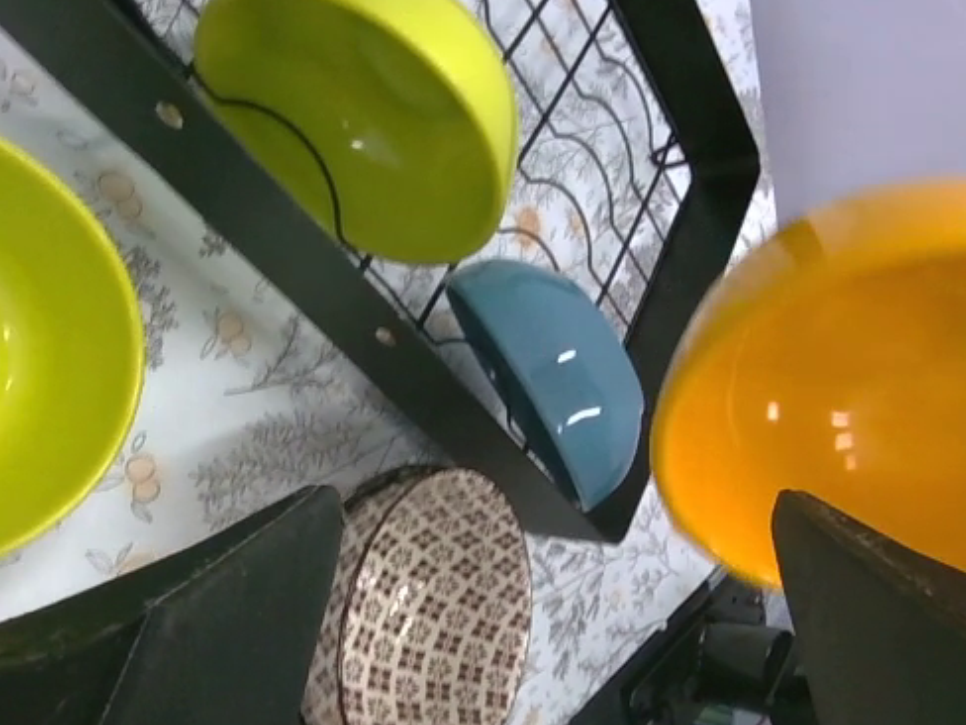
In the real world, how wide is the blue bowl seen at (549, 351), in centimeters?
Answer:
The real width of the blue bowl seen at (549, 351) is roughly 5.1 cm.
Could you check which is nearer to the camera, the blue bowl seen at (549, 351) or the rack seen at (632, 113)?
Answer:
Of the blue bowl seen at (549, 351) and the rack seen at (632, 113), the one in front from the camera's view is the blue bowl.
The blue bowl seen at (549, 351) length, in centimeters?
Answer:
A ruler laid along the blue bowl seen at (549, 351) would read about 10.0 cm.
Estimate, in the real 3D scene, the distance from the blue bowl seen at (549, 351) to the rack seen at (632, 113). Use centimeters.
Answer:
From the blue bowl seen at (549, 351) to the rack seen at (632, 113) it is 25.7 cm.
